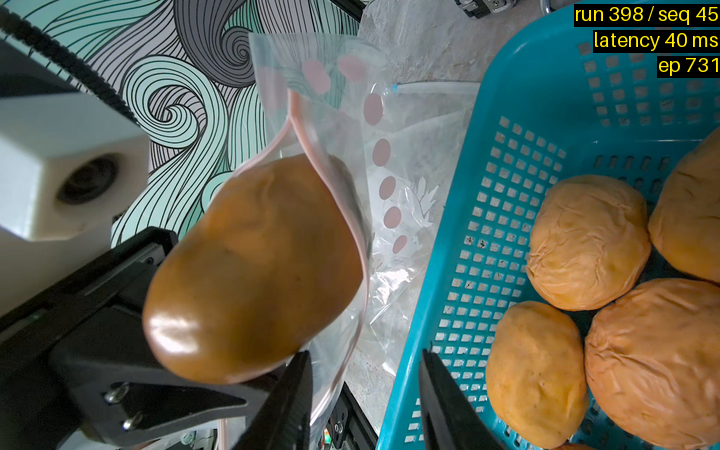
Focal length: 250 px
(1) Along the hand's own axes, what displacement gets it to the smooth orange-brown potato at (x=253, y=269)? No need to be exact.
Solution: That's 38 millimetres left, 39 millimetres up and 5 millimetres forward.
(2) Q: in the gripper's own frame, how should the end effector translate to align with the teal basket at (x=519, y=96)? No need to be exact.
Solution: Move the gripper 112 millimetres right and 82 millimetres up.
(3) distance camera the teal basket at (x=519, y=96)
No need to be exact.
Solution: The teal basket at (x=519, y=96) sits about 189 millimetres away.
